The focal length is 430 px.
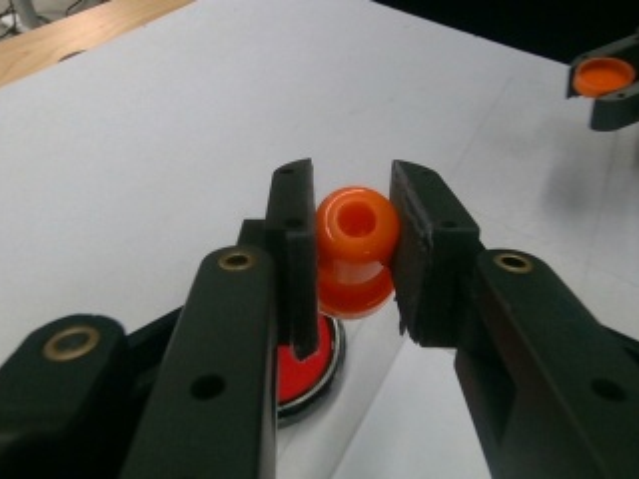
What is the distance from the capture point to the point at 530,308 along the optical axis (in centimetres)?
6.2

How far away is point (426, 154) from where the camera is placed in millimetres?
297

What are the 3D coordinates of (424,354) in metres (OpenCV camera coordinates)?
(0.048, 0.052, 0.196)

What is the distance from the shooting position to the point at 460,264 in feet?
0.26

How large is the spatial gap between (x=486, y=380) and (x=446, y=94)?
0.32 metres

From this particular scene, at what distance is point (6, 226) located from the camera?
0.22 meters

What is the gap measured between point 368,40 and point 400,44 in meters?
0.03

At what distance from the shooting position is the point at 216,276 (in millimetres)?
69

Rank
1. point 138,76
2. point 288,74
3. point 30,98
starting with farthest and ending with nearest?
1. point 288,74
2. point 138,76
3. point 30,98

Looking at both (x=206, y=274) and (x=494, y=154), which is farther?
(x=494, y=154)

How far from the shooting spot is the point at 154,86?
1.050 ft

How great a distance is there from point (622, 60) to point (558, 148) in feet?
0.27

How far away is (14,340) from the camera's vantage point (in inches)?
7.11

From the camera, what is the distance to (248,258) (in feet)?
0.24

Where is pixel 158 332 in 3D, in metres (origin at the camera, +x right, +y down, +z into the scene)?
(-0.026, 0.015, 0.071)

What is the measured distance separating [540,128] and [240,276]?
13.17 inches

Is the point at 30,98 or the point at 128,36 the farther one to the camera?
the point at 128,36
